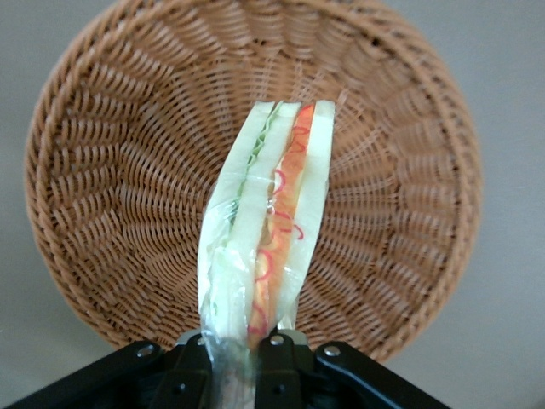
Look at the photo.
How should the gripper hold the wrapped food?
Grip it gently so the soft bread and filling don't get squashed.
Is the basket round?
Yes, the basket is round.
Going by depth from the camera, is the point at (15, 39) the nearer one relative to the point at (466, 152)?
No
distance camera the point at (354, 233)
Measure in centimetres. Digits only.
25.8
From the camera, how far is the sandwich at (267, 222)? Measure in centimetres. Digits only.
13.8
checking depth order, the point at (312, 248) or the point at (283, 27) nearer the camera?
point at (312, 248)
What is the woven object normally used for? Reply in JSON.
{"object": "wicker basket", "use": "holding or carrying items"}
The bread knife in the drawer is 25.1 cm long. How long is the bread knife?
25.1 cm
